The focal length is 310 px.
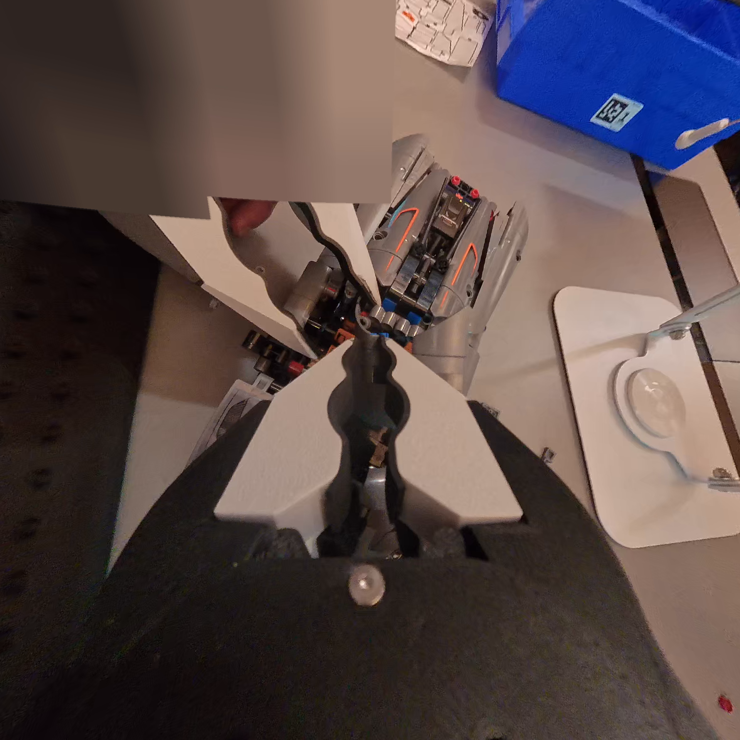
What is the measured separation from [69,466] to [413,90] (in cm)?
43.1

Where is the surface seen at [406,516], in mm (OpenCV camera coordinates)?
(9, 36, 76)

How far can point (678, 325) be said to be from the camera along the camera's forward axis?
0.285 m

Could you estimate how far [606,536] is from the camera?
0.791 ft

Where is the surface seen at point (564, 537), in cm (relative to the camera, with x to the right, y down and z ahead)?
(3.8, 3.2, 6.0)

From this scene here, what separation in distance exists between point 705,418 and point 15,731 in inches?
19.90

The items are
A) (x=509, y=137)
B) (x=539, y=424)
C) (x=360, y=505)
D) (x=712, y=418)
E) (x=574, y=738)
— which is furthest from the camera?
(x=509, y=137)

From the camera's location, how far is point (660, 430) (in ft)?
0.879

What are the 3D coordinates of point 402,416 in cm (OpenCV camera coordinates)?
(1.0, 1.5, 9.8)

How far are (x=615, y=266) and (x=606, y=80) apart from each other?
19.3 cm

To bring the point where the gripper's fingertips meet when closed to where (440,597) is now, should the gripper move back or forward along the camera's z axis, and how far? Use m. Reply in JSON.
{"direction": "back", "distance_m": 0.104}

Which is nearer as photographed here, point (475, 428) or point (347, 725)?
point (347, 725)

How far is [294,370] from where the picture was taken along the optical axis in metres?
0.174

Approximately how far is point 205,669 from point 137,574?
23 mm

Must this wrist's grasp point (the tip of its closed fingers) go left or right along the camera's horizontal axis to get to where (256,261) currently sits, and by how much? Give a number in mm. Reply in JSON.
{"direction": "left", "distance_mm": 85}

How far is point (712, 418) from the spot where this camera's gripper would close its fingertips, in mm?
365

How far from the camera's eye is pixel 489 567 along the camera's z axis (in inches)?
2.04

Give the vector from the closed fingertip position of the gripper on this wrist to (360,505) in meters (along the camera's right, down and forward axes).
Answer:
(-0.005, 0.082, 0.003)

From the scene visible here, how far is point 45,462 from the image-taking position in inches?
6.03

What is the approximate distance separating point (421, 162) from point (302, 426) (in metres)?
0.201

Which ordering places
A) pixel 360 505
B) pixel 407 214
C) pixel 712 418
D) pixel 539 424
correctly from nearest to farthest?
pixel 360 505 < pixel 407 214 < pixel 539 424 < pixel 712 418

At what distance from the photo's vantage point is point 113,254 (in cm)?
19.0

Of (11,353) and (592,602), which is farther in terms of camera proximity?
(11,353)

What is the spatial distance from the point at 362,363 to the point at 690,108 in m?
0.490

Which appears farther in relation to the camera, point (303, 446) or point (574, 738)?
point (303, 446)

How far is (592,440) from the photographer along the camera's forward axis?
259mm

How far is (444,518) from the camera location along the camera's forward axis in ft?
0.213
